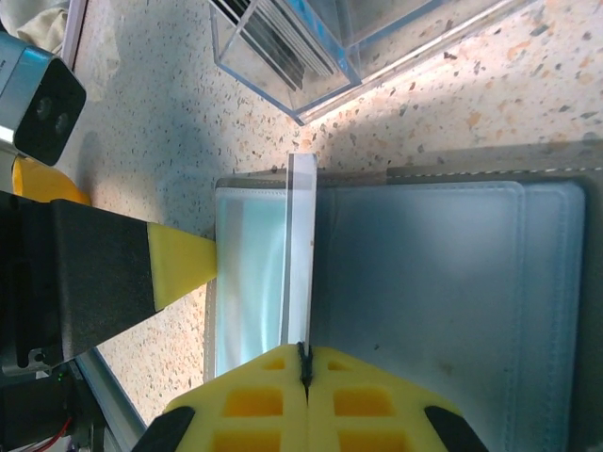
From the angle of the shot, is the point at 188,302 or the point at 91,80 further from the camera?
the point at 91,80

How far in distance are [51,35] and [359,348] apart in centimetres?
47.5

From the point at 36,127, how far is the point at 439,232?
0.543 ft

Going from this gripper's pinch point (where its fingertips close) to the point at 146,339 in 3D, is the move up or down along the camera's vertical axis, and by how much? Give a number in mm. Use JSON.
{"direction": "down", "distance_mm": 43}

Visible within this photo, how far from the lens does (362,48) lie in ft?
0.391

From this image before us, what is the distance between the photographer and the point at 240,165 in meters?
0.171

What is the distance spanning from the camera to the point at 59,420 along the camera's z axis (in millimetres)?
378

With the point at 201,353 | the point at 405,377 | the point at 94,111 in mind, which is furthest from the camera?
the point at 94,111

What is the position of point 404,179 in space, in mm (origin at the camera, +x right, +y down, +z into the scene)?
(30, -15, 108)

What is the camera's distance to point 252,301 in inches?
5.86

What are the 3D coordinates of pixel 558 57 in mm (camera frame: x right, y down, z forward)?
(56, -38, 80)

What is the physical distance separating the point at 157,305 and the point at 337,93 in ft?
0.337

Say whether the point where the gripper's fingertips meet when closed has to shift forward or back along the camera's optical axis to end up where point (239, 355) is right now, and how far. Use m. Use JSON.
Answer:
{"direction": "forward", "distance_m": 0.064}

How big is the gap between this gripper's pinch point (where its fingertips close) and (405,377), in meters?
0.032

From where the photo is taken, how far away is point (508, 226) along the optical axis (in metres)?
0.087

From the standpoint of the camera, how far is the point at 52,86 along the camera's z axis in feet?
0.507

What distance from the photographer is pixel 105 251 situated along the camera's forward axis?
5.41 inches

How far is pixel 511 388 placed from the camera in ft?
0.284

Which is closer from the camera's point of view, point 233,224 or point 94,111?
point 233,224

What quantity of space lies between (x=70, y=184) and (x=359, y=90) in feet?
1.121

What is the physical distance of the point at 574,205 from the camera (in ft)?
0.254

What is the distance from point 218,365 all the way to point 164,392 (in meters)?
0.093

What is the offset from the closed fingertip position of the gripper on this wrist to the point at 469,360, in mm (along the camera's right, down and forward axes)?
(41, -1, 1)

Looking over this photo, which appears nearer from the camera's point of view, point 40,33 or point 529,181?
point 529,181

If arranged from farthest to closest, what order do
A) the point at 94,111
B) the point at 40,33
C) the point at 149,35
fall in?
1. the point at 40,33
2. the point at 94,111
3. the point at 149,35

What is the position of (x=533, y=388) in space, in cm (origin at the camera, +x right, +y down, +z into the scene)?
(5.2, 3.6, 8.3)

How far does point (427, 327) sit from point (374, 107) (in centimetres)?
6.8
